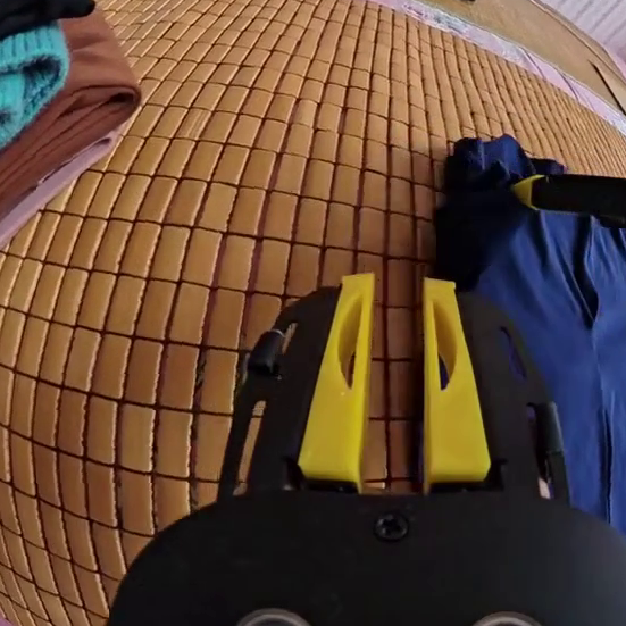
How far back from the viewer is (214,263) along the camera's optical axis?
268mm

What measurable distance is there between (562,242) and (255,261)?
40.6 centimetres

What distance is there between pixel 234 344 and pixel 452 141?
0.37 meters

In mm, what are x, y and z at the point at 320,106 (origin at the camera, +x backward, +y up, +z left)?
(-337, 243, 3)

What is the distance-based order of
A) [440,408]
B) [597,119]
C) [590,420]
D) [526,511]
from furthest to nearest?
1. [597,119]
2. [590,420]
3. [440,408]
4. [526,511]

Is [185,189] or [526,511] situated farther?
[185,189]

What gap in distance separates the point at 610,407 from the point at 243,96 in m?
0.60

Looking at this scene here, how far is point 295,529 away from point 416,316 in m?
0.25

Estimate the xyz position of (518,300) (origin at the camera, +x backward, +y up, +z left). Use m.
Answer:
(-0.303, 0.010, -0.223)

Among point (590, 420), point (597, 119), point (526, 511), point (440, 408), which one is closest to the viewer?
point (526, 511)

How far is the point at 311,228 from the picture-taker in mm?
290

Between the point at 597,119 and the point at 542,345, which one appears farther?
the point at 597,119

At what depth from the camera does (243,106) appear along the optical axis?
319 mm

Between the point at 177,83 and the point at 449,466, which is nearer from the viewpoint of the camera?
the point at 449,466

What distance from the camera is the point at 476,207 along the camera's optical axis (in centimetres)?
27.0

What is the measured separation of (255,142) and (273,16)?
30.6cm

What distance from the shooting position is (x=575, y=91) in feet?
1.79

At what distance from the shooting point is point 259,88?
330 mm

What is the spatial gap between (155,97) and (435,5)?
2.416ft

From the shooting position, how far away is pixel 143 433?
0.23 metres

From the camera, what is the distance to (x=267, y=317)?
26.3cm

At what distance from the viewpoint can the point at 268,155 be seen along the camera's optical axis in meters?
0.30

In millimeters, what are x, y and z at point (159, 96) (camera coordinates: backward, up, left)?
(-309, 238, 196)
